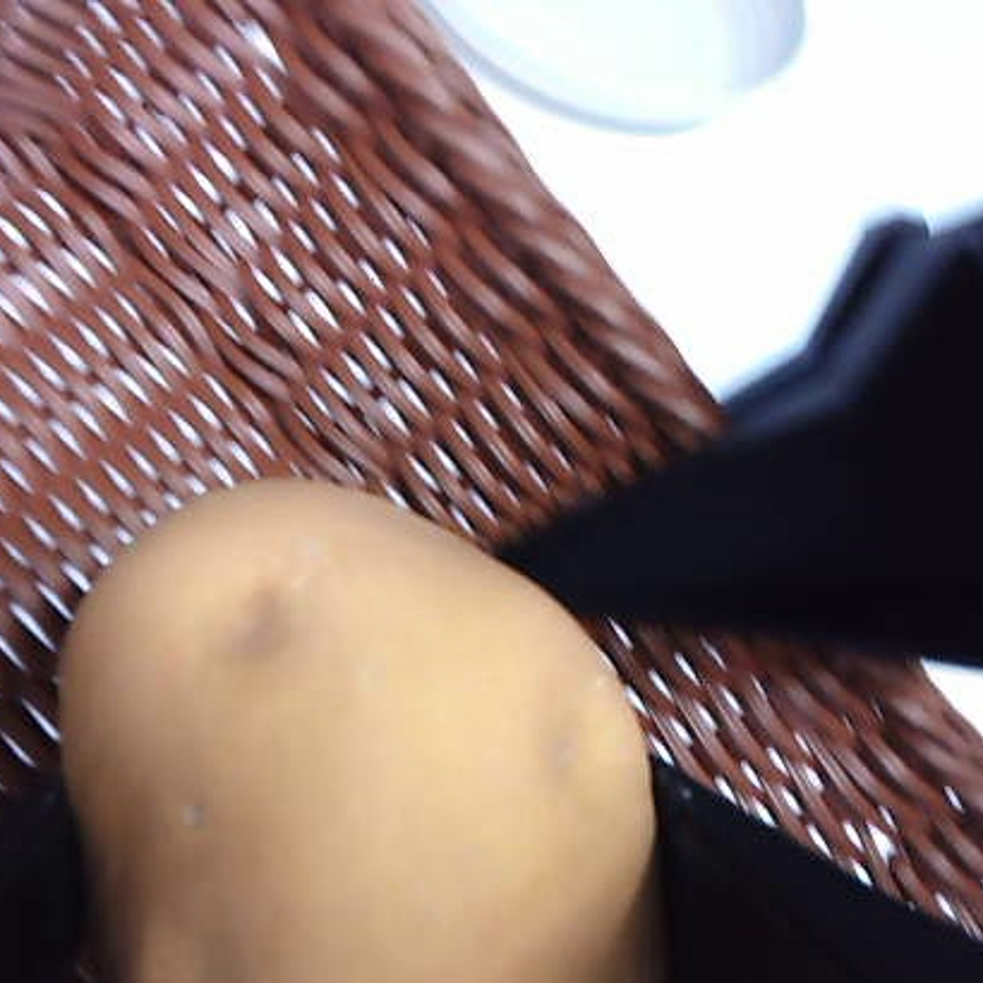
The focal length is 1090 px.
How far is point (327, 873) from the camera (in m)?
0.10
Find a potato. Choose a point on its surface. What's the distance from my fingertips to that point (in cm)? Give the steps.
Where the fingertips would meet: at (365, 797), depth ≈ 13.3 cm
Potato: at (356, 761), depth ≈ 10.1 cm
Forward = object depth − fingertip depth = 10.1 − 13.3 = -3.2 cm
Right of the fingertips ≈ -0.1 cm
Down from the fingertips ≈ -1.0 cm
Straight-line distance = √(forward² + right² + down²) = √((-3.2)² + (-0.1)² + (-1.0)²) = 3.4 cm
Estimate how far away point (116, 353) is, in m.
0.20
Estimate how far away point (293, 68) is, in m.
0.20
